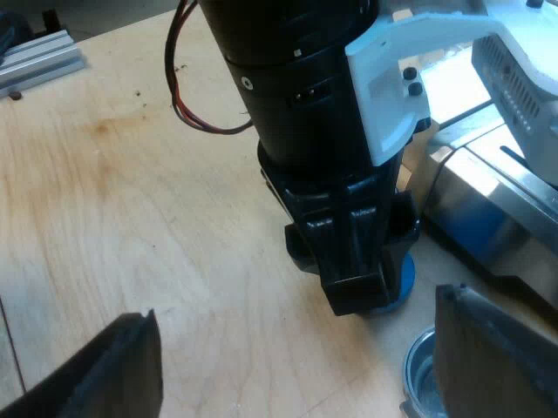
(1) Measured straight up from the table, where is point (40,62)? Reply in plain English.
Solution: Its height is 0.018 m.
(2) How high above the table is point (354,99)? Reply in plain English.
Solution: It's 0.142 m up.
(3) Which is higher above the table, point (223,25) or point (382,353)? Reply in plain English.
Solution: It's point (223,25).
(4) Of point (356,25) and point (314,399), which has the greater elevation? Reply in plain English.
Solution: It's point (356,25).
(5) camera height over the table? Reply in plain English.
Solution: It's 0.255 m up.
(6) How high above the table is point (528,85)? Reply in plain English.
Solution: Its height is 0.150 m.
